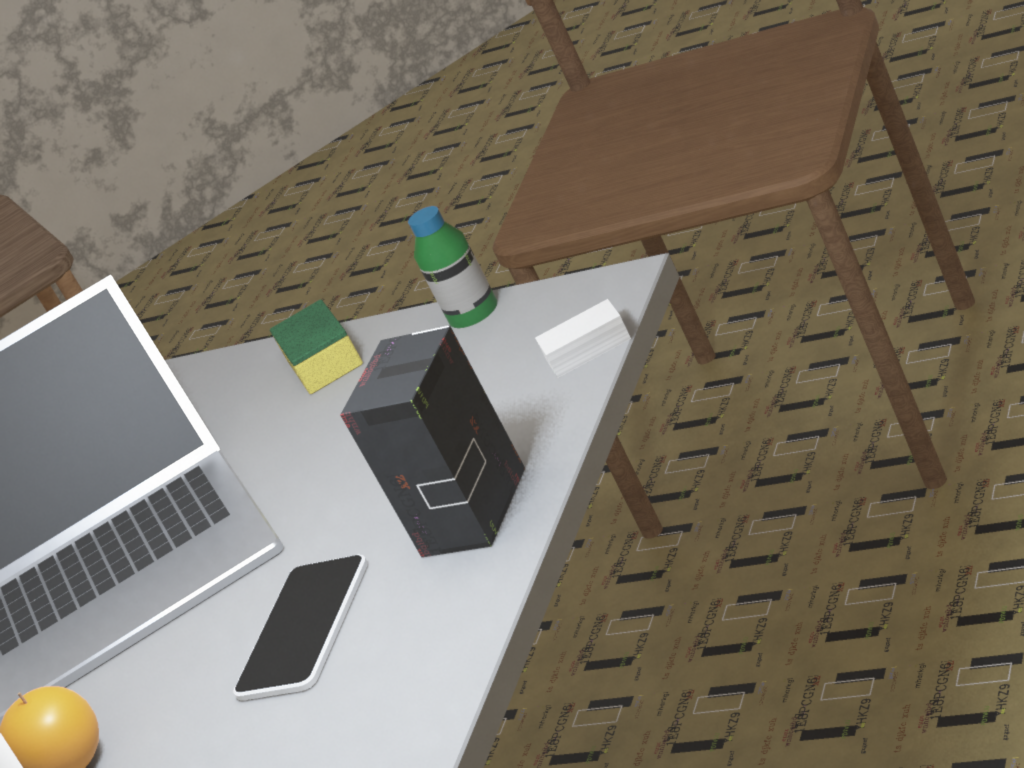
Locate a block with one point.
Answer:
(583, 338)

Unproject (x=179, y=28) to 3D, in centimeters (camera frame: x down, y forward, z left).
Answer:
(-67.3, 422.8, 62.9)

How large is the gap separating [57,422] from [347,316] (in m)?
1.755

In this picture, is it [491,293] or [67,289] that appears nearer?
[491,293]

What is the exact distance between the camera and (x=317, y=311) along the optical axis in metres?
2.114

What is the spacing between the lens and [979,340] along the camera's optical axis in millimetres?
2929

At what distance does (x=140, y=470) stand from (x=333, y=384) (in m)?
0.193

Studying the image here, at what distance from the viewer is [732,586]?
272.5 centimetres

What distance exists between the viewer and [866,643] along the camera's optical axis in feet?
8.317

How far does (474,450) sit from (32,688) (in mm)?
424

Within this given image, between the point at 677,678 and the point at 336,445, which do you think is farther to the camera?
the point at 677,678

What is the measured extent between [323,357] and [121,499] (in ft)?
0.736

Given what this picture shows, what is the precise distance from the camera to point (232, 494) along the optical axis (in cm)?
195.5

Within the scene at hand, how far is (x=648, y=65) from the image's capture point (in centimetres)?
291.9

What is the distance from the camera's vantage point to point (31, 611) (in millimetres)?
1936

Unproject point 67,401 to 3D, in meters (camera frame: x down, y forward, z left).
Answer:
(0.016, 2.032, 0.404)

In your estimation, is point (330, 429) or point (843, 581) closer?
point (330, 429)

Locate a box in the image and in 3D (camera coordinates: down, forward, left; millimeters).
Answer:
(434, 442), at (44, 1687, 58)

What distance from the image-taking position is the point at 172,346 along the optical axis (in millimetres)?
3968
